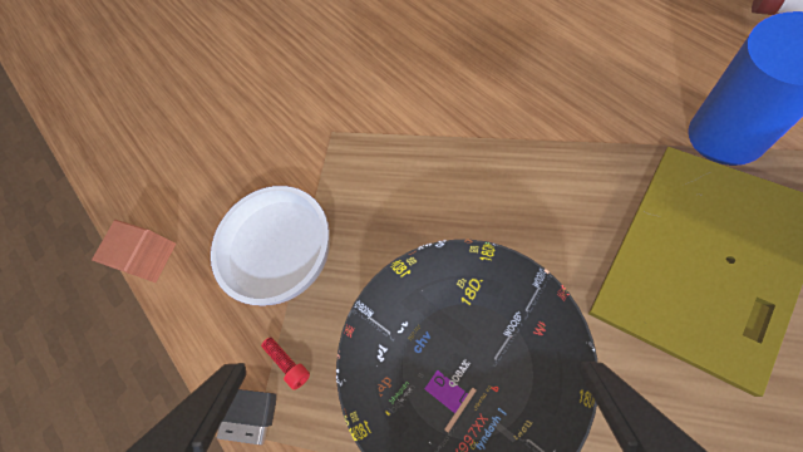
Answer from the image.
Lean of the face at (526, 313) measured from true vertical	43°
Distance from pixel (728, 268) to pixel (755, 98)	101 millimetres
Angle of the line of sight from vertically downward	24°
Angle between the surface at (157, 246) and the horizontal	90°
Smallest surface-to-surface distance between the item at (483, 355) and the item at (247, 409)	70 millimetres
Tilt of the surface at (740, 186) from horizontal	0°
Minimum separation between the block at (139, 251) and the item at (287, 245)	47 millimetres
